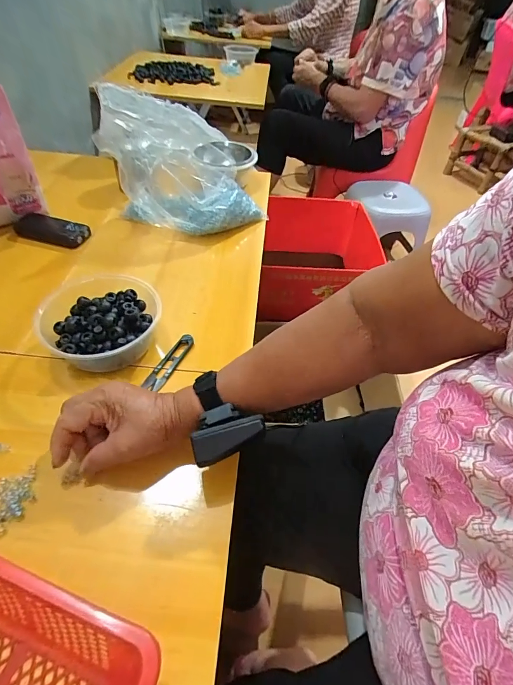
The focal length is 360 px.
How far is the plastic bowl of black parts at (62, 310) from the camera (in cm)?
44.9
